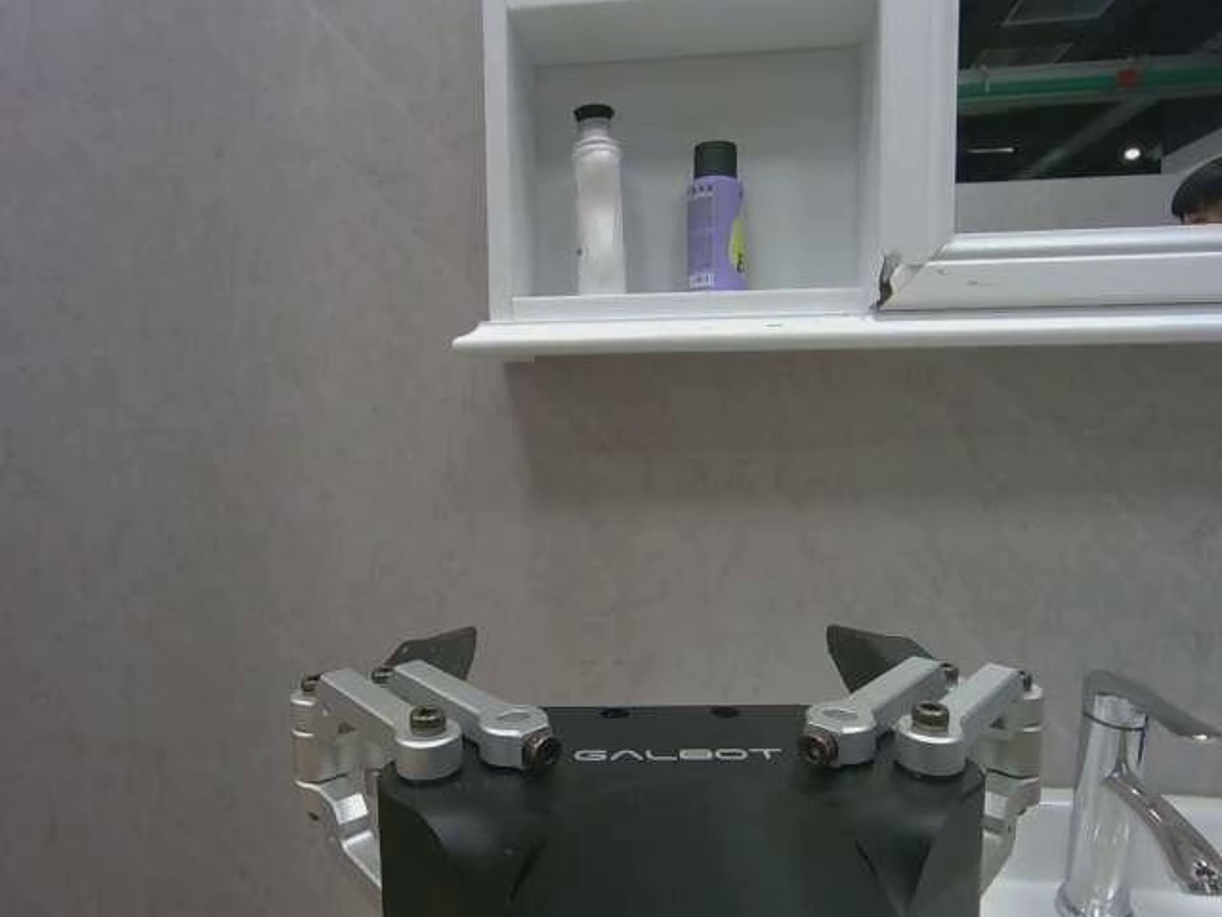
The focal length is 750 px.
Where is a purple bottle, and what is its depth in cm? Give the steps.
Position in the image: (715, 199)
Edges: (688, 215), (741, 215)
Span in pixels = 741 - 688 = 53 px
Physical span: about 4.1 cm
Distance = focal length * physical span / span in pixels = 750 * 4.1 / 53 = 58.0 cm
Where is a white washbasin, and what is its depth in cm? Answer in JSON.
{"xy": [1024, 889], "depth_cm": 60.0}
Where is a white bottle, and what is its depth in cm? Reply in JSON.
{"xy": [596, 153], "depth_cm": 56.7}
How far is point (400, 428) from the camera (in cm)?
68.5
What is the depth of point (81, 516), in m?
0.74
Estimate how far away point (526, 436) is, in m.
0.67
